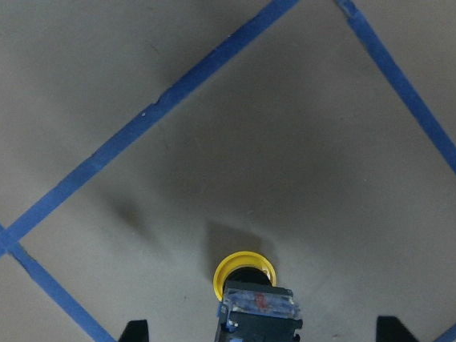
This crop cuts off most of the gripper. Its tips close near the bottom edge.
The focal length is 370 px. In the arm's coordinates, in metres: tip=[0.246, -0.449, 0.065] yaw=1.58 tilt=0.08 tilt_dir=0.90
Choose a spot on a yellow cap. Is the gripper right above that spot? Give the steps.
Yellow cap: at (240, 259)
Going straight down, the gripper lands at: (259, 326)
Offset right in the picture ≈ -0.003 m
Offset up in the picture ≈ 0.008 m
Picture right, in the arm's axes = (cos(yaw), sin(yaw)) = (cos(1.58), sin(1.58)) = (-0.009, 1.000)
Picture up, in the arm's axes = (-sin(yaw), cos(yaw)) = (-1.000, -0.009)
Move = offset right × picture right + offset up × picture up = -0.003 × (-0.009, 1.000) + 0.008 × (-1.000, -0.009) = (-0.008, -0.003) m
Goal = tip + move = (0.246, -0.449) + (-0.008, -0.003) = (0.238, -0.452) m
Distance to move = √((-0.008)² + (-0.003)²) = 0.009 m
Lined up (within 0.02 m)? 0.009 < 0.02, so yes
